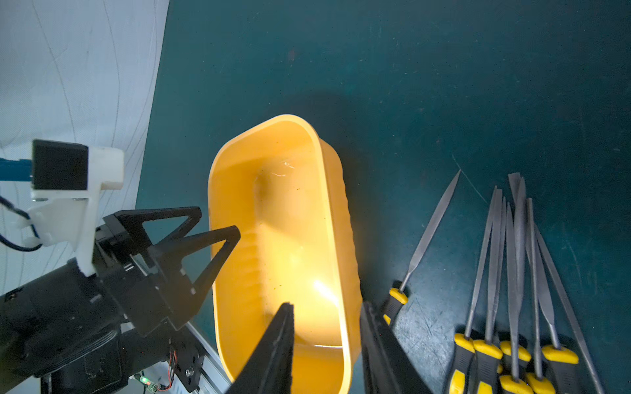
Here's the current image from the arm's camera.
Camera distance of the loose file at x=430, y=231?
From the lens, the loose file at x=430, y=231 is about 20.0 centimetres away.

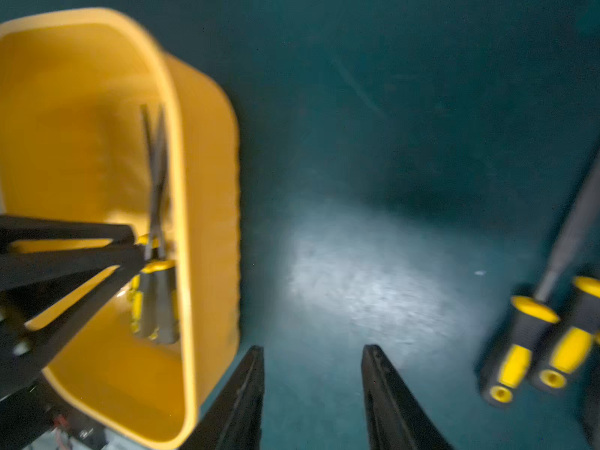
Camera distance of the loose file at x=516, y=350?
From the lens, the loose file at x=516, y=350 is about 13.9 centimetres away.

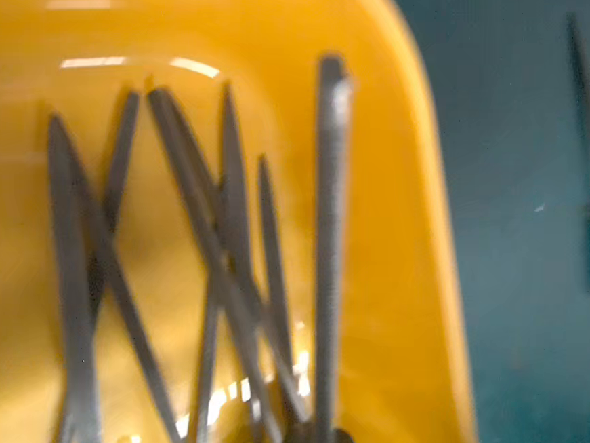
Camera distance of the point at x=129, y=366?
From the lens, the point at x=129, y=366 is about 14.0 centimetres away.

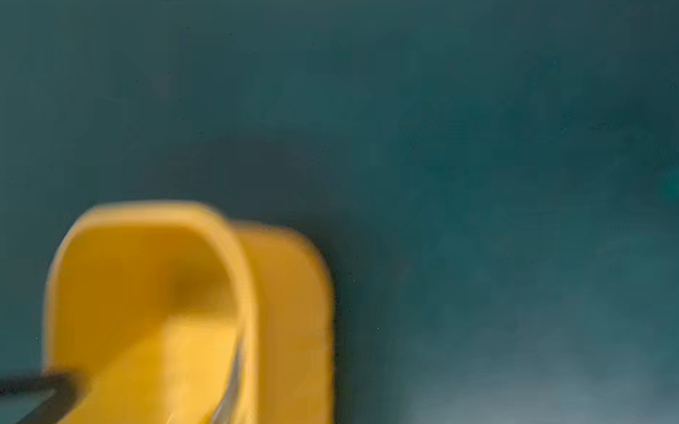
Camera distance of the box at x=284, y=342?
From the lens, the box at x=284, y=342 is about 24.8 centimetres away.

